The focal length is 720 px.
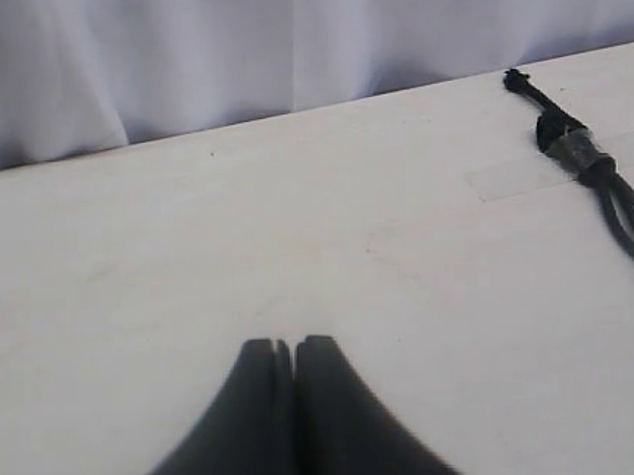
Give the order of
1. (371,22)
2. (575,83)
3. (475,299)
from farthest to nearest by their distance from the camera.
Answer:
(575,83), (371,22), (475,299)

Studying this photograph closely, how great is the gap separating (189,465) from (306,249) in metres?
0.401

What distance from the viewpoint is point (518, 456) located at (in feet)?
1.244

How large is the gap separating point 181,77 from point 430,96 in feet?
0.648

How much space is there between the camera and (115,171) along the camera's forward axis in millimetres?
535

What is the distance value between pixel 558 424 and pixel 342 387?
329mm

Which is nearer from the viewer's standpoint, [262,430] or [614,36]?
[262,430]

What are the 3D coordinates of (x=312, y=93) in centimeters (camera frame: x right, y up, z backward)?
(-0.4, 11.4, -57.1)

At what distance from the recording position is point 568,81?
0.587m

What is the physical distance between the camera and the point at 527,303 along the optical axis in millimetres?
444

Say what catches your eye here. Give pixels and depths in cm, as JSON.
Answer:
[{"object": "knot", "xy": [562, 140], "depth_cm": 52.1}]

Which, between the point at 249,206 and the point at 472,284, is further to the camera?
the point at 249,206

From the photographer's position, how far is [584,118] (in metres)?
0.556

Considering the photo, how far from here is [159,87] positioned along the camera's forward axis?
1.736ft

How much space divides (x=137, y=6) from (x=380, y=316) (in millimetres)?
259

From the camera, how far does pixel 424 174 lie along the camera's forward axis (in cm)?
52.2

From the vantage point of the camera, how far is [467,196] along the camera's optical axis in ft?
1.660

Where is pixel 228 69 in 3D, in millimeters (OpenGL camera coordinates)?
(-66, 125, -535)
